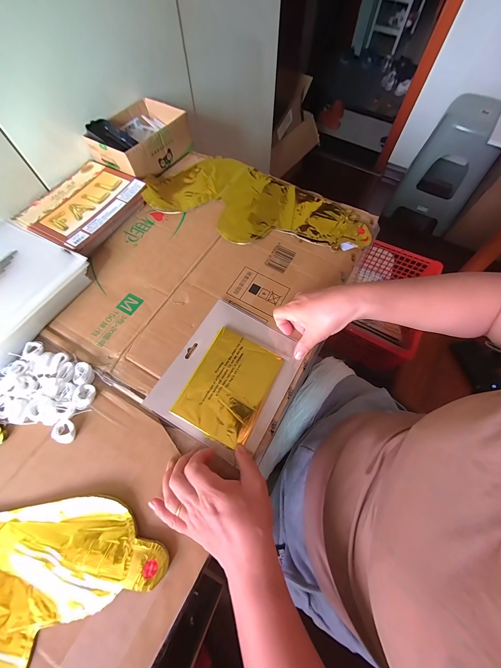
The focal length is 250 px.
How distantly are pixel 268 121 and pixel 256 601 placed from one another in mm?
1483

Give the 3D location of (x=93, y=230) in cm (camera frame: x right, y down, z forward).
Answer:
(-28.5, -18.8, 45.5)

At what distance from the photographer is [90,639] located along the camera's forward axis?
0.252 meters

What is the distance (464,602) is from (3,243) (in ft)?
2.330

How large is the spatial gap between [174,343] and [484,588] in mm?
370

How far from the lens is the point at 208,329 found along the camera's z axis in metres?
0.391

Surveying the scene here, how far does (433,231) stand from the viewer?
164.6 cm

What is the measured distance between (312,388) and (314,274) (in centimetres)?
25.1

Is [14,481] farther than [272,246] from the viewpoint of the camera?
No

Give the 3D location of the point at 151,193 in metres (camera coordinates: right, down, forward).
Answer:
(-0.198, -0.282, 0.501)

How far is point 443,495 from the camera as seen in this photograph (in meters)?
0.183

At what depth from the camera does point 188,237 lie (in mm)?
475

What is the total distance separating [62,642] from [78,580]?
0.049 meters

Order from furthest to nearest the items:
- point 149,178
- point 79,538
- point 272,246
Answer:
point 149,178
point 272,246
point 79,538

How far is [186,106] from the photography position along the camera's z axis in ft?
2.250

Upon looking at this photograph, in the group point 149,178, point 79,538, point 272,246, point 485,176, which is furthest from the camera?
point 485,176

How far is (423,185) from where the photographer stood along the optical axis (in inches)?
74.23

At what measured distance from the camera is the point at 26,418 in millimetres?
334

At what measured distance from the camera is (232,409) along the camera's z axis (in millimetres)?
347

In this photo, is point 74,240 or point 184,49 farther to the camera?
point 184,49

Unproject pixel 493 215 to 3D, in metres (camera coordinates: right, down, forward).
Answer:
(1.426, -0.697, 1.466)

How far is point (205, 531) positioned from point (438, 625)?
0.196 m

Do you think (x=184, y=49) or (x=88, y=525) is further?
(x=184, y=49)
